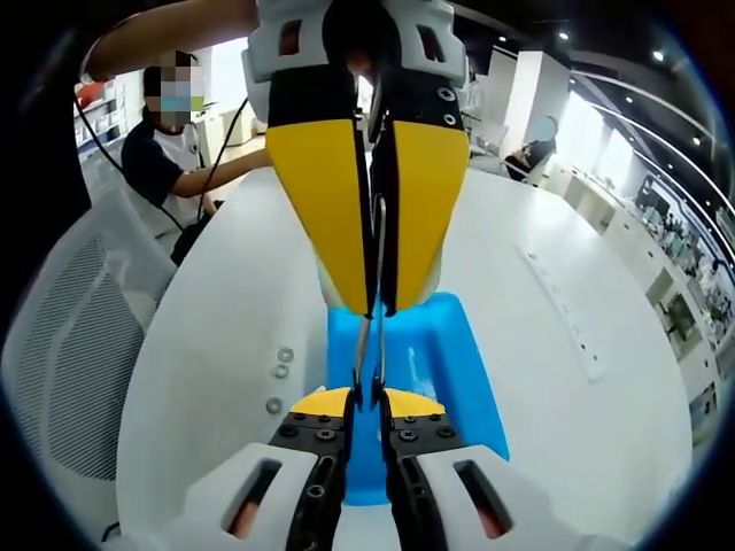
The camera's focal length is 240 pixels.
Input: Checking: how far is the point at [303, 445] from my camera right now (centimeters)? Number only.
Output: 6.0
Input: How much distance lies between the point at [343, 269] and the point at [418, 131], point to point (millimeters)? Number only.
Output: 38
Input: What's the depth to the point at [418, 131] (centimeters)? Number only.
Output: 5.0
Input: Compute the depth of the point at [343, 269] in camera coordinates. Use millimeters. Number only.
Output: 54
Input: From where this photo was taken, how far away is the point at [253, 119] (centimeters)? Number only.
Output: 333.3
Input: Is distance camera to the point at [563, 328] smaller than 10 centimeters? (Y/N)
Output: N.
